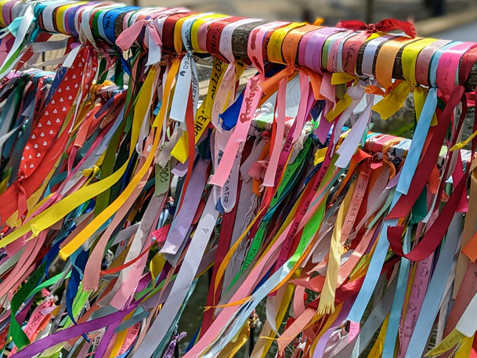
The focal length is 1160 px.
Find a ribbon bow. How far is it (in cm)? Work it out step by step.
Position in the image: (381, 27)
Opposite edges: (336, 25), (415, 29)
Apparent span = √((415 - 336)² + (29 - 25)²) = 79 px
Physical span ≈ 14.6 cm
Depth = focal length × physical span / apparent span = 1160 × 14.6 / 79 = 214.4 cm
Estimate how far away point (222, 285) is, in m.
2.43
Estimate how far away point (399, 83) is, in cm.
206.4
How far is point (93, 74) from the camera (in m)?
2.56
